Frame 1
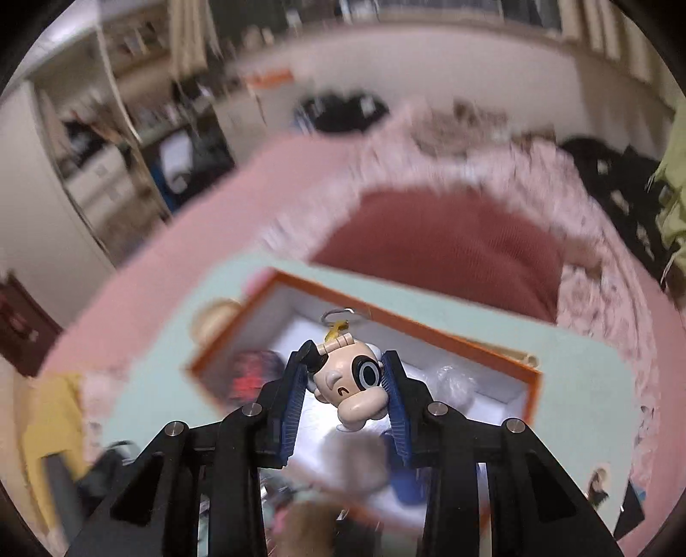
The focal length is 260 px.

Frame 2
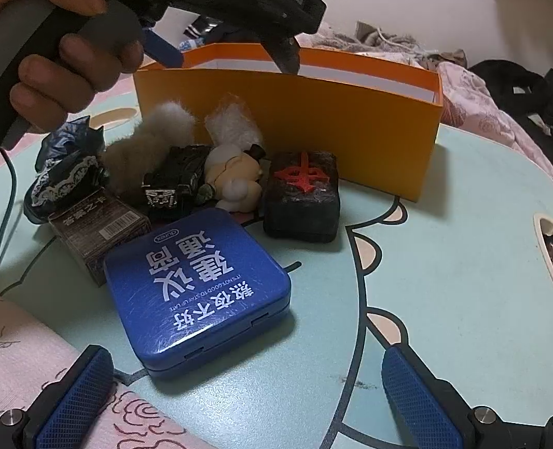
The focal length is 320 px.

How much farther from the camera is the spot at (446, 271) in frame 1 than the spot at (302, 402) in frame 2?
7.0 inches

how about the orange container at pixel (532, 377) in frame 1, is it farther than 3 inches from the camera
yes

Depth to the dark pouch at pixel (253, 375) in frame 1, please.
8.6 inches

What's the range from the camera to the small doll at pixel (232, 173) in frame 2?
7.0 inches

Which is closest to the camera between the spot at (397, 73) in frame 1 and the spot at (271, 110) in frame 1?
the spot at (397, 73) in frame 1

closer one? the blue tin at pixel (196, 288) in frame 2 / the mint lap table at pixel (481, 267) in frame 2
the blue tin

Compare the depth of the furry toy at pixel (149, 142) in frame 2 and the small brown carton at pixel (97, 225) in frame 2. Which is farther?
the furry toy

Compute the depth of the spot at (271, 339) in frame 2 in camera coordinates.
5.1 inches

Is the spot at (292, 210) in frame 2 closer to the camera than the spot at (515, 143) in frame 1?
yes

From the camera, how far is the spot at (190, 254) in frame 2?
5.4 inches

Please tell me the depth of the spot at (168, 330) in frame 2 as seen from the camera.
4.3 inches

